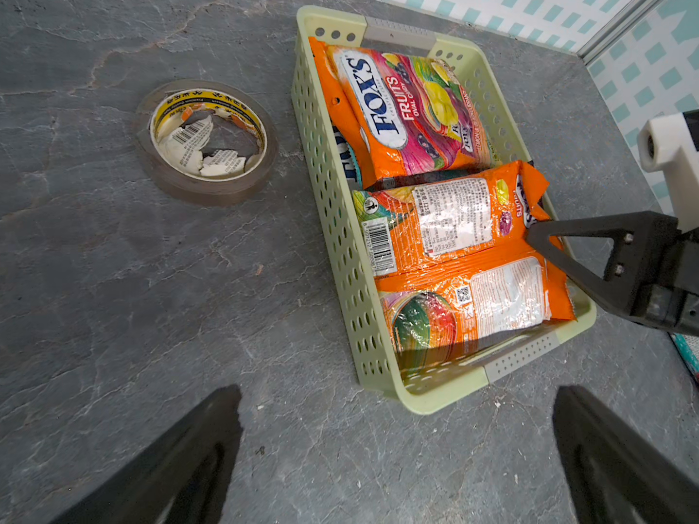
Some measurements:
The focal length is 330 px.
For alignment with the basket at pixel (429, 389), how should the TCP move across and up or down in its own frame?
2.2 centimeters to the right, 8.6 centimeters down.
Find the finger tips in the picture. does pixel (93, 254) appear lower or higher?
Higher.
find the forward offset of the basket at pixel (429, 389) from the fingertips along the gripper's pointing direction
About 7.3 centimeters.
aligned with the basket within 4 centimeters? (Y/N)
N.
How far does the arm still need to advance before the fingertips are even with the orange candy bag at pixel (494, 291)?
About 13.9 centimeters.
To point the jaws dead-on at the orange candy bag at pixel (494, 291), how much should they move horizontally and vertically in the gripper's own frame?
7.7 centimeters to the right, 6.9 centimeters down.
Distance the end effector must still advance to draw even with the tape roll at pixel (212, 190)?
About 16.5 centimeters.
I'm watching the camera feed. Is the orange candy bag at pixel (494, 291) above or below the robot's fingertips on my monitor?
Above.
